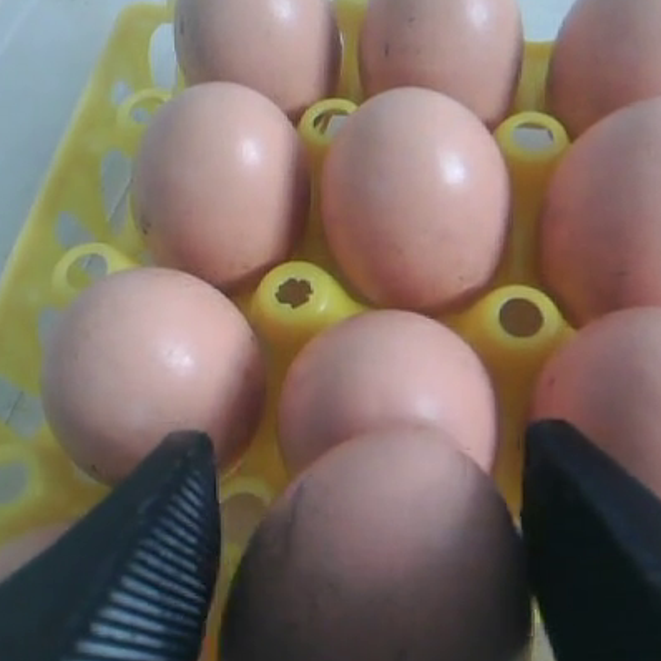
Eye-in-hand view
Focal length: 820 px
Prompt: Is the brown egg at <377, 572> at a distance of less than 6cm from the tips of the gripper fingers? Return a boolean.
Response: true

